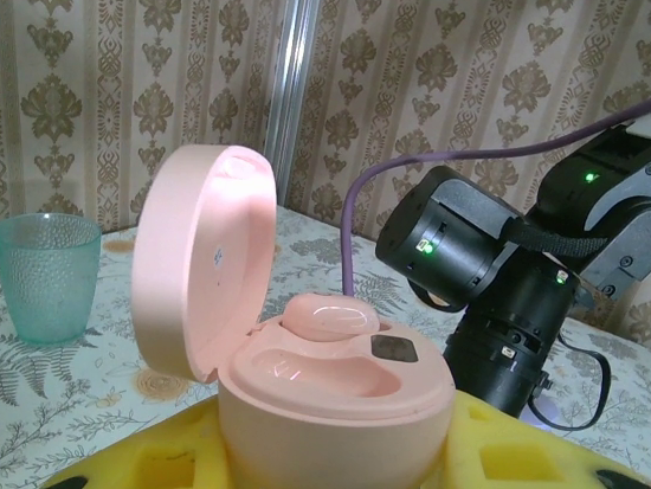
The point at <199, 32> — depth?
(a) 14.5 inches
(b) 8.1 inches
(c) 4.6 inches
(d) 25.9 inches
(d)
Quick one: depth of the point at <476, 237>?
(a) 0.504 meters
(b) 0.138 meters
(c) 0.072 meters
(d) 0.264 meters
(d)
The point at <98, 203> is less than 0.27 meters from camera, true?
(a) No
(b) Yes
(a)
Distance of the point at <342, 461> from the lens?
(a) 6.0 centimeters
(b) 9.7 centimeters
(a)
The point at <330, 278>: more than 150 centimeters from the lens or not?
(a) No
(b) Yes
(a)
